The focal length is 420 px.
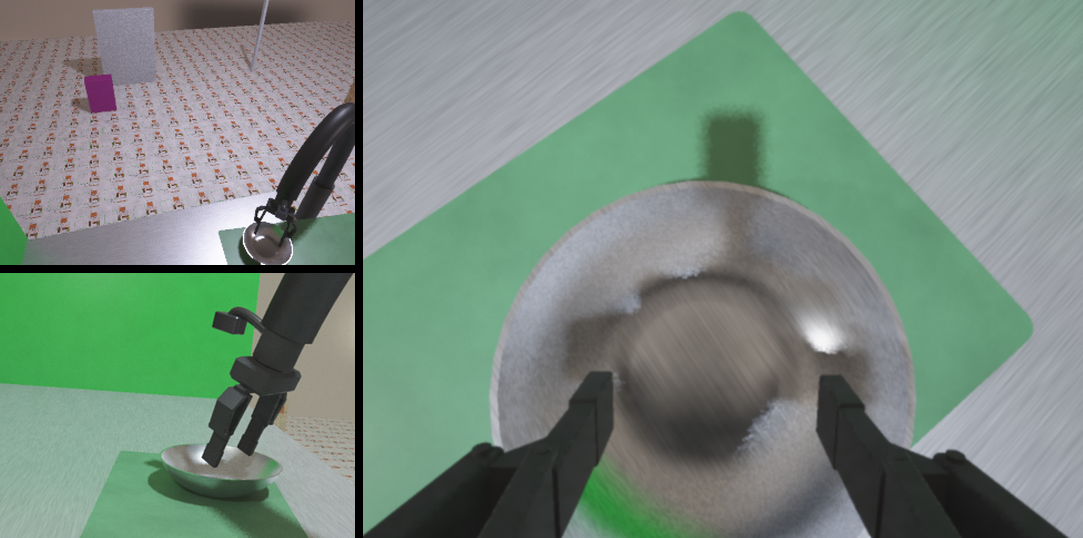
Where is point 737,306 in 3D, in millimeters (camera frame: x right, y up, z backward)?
(7, -19, -214)

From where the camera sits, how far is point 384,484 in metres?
0.192

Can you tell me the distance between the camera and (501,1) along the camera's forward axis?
0.821 feet

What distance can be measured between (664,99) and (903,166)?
14.0 cm

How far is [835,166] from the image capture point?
0.237 m

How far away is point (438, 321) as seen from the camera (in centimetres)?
20.8

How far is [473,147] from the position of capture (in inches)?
9.07

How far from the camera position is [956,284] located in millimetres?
226

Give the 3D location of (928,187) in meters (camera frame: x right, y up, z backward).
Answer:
(0.115, 0.046, -0.239)

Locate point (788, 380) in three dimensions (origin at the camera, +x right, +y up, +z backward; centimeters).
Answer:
(3.2, -5.5, -20.7)

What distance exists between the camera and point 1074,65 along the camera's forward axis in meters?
0.260

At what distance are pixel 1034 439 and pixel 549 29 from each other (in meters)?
0.347

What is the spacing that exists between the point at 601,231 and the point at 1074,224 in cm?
25.5

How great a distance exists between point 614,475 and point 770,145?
18.7 cm

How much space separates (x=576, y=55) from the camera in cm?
24.5

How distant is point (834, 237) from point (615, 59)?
16.8 centimetres

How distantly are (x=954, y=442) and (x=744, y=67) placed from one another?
0.232 meters

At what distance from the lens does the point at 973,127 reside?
248 millimetres
